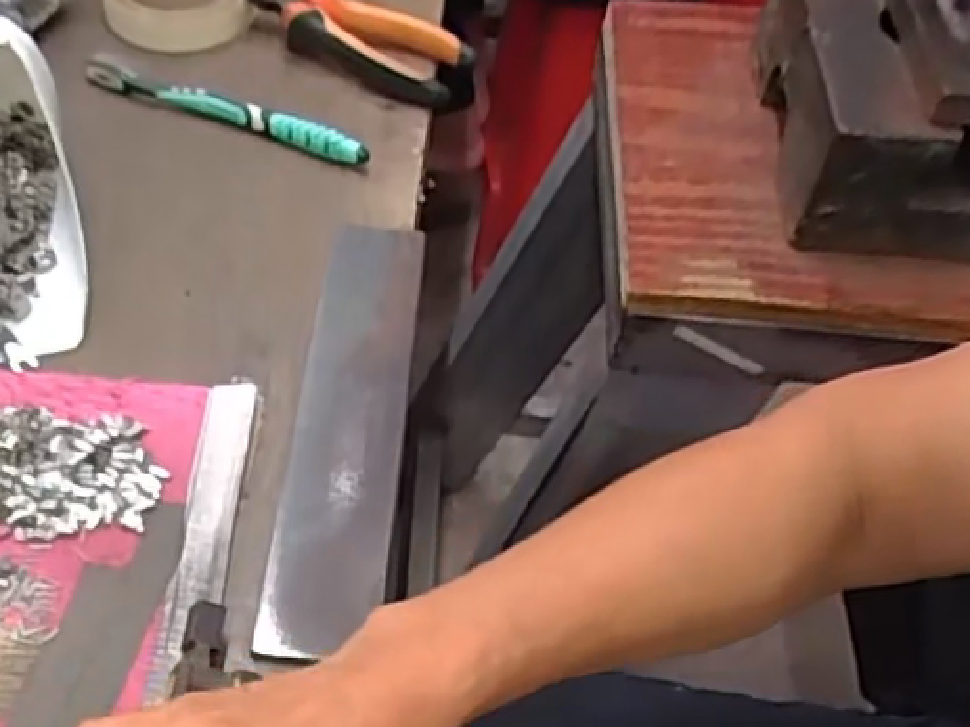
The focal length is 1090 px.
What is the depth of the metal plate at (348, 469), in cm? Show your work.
Opposite edges: (391, 229), (312, 660)
Physical size parallel to the image plane ≈ 19.9 cm
Size in pixels = √((391 - 312)² + (660 - 229)²) = 438 px
Distance from the camera = focal length · physical size / size in pixels = 1090 · 19.9 / 438 = 49.5 cm
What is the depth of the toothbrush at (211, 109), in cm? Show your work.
Opposite edges: (86, 64), (370, 158)
Physical size parallel to the image plane ≈ 17.2 cm
Size in pixels = √((370 - 86)² + (158 - 64)²) = 299 px
Distance from the camera = focal length · physical size / size in pixels = 1090 · 17.2 / 299 = 62.7 cm
